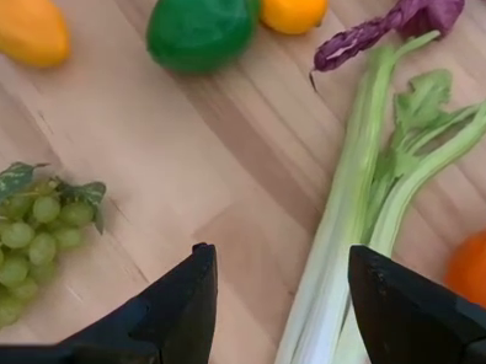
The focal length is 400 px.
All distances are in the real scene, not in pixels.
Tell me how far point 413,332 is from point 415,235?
271 mm

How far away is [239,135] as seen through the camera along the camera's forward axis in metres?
0.33

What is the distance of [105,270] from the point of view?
12.04 inches

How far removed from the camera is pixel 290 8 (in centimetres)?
30.2

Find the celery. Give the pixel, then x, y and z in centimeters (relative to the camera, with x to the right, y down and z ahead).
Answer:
(377, 202), at (9.8, 1.5, 28.9)

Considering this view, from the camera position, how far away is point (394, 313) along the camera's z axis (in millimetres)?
79

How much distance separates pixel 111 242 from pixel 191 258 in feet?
0.77

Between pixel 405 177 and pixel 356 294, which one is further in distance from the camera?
pixel 405 177

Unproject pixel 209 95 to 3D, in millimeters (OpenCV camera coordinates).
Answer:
(-27, -71, 329)

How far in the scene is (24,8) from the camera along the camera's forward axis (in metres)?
0.28

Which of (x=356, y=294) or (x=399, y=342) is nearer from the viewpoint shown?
(x=399, y=342)

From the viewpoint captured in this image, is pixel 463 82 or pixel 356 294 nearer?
pixel 356 294

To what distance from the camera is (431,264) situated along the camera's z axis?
316 mm

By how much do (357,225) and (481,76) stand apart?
0.19 meters

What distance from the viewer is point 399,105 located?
32.9cm

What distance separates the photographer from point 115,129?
0.32m

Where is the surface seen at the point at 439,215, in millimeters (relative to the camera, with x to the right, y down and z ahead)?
(161, 28, 322)

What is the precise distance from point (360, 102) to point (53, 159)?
0.796 ft
